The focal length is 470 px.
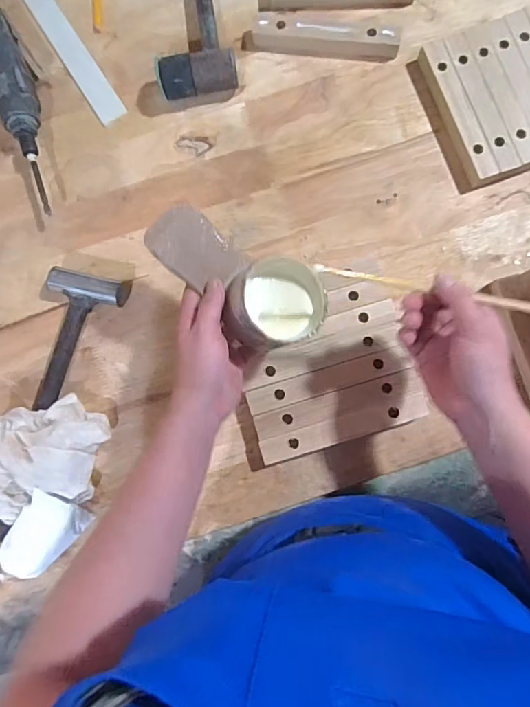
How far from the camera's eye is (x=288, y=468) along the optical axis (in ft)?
1.73

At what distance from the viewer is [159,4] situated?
22.63 inches

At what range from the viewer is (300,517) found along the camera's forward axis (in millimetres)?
441

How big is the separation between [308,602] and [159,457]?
163 millimetres

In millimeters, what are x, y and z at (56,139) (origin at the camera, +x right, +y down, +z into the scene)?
(-258, -268, 575)

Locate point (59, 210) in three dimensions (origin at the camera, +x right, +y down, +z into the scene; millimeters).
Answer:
(-248, -175, 568)

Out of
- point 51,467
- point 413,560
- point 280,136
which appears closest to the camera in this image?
point 413,560

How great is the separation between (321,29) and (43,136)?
1.188ft

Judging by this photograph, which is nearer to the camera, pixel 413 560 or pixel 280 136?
pixel 413 560

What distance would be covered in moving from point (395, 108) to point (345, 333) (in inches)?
11.16

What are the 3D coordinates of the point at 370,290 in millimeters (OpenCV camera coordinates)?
(116, -70, 510)

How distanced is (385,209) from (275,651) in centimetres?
45.4

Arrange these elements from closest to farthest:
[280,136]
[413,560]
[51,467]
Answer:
1. [413,560]
2. [51,467]
3. [280,136]

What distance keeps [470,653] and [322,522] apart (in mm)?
191

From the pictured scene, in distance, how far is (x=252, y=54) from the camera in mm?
561

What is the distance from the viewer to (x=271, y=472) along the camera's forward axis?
52.8 cm

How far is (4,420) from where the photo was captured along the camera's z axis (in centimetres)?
51.2

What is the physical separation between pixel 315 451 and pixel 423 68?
0.46 meters

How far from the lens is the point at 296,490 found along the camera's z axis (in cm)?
52.5

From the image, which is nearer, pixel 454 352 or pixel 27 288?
pixel 454 352

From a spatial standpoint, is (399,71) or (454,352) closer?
(454,352)

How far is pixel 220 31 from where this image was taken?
56.4 cm

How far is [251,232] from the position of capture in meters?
0.55
